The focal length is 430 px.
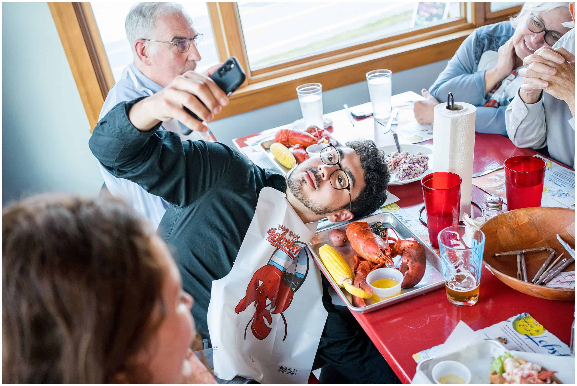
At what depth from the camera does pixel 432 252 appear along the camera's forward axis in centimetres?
126

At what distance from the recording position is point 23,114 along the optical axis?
294 centimetres

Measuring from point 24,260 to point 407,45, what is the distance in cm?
356

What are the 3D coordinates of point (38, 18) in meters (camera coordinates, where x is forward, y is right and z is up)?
(2.79, -1.61, 1.13)

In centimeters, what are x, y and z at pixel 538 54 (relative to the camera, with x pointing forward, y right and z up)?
(138, 80, 44)

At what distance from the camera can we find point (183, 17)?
210cm

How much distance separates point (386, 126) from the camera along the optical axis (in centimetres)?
222

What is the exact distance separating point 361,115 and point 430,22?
6.08 ft

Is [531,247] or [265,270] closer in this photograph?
[531,247]

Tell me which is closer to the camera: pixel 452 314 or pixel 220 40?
pixel 452 314

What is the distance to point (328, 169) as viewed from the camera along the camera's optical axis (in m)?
1.55

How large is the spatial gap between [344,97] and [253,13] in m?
0.95

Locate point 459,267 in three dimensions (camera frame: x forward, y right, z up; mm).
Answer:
(1059, 419, -181)

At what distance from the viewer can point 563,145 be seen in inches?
66.1

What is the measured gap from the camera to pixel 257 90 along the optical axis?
10.7 feet

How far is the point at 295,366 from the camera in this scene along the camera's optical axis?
1427 millimetres

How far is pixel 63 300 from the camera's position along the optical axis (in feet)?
1.86

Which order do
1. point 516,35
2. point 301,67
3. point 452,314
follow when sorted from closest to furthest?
point 452,314
point 516,35
point 301,67

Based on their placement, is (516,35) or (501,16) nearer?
(516,35)

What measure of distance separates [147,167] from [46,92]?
7.19 ft

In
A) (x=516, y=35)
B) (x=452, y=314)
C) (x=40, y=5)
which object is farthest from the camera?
(x=40, y=5)

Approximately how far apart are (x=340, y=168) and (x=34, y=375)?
1168 millimetres

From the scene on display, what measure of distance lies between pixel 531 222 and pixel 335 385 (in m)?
0.69
